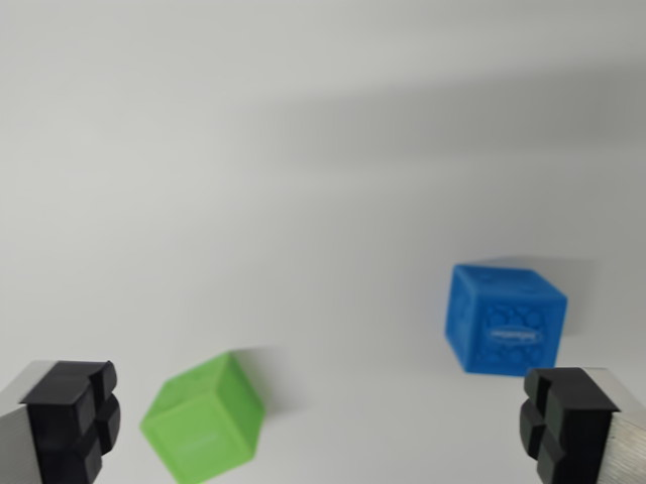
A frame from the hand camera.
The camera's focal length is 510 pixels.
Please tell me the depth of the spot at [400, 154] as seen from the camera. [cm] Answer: about 32.3cm
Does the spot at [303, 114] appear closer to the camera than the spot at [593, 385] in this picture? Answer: no
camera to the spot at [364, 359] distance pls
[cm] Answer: about 36.1cm
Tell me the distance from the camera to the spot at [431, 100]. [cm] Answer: about 31.4cm
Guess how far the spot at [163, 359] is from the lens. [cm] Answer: about 36.4cm
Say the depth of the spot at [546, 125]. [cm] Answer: about 31.8cm
